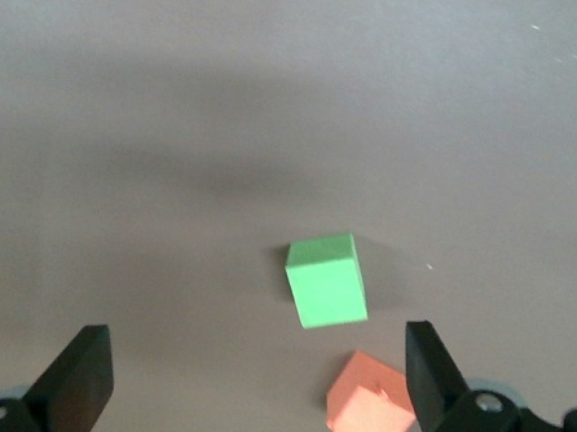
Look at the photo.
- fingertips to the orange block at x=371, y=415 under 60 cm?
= yes
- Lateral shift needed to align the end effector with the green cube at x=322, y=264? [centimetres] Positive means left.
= -3.9
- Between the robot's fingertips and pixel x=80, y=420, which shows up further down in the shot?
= pixel x=80, y=420
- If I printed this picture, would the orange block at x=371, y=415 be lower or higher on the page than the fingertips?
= lower
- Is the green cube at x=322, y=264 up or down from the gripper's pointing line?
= down
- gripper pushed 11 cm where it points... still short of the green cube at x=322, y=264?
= yes
